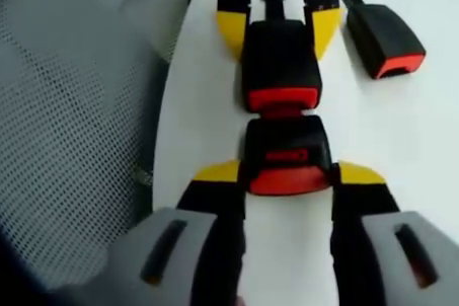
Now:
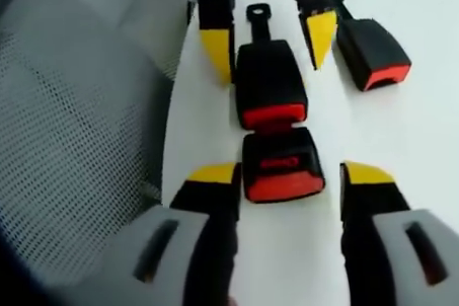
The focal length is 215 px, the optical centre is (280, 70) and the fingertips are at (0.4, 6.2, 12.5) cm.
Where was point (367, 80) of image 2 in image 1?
[379, 68]
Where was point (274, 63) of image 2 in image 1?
[286, 44]
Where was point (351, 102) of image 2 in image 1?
[362, 90]
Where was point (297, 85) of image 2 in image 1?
[311, 68]
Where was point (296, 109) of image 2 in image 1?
[308, 94]
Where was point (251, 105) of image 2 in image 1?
[258, 87]
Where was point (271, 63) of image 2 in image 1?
[283, 43]
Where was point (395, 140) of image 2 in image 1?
[406, 133]
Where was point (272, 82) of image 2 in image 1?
[283, 63]
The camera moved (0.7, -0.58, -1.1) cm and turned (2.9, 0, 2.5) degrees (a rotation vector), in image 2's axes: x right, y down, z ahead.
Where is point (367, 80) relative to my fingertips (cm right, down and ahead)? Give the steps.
Match in image 1: (379, 68)
Lens distortion: too large to triangulate
Depth by eye: about 16.8 cm
Right of the camera: about 7.1 cm
Down from the camera: about 0.8 cm
From the fingertips = (right, down, depth) - fingertips = (7.1, 0.8, 16.8) - (0.4, 6.2, 12.5) = (6.7, -5.4, 4.3) cm
Is that point where the fingertips would close? no
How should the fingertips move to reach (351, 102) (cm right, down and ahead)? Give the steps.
Match in image 1: (362, 90)
Lens distortion: too large to triangulate
Depth by eye: about 17.8 cm
Right of the camera: about 6.1 cm
Down from the camera: about 2.8 cm
From the fingertips = (right, down, depth) - fingertips = (6.1, 2.8, 17.8) - (0.4, 6.2, 12.5) = (5.7, -3.4, 5.3) cm
Is that point where the fingertips would close? no
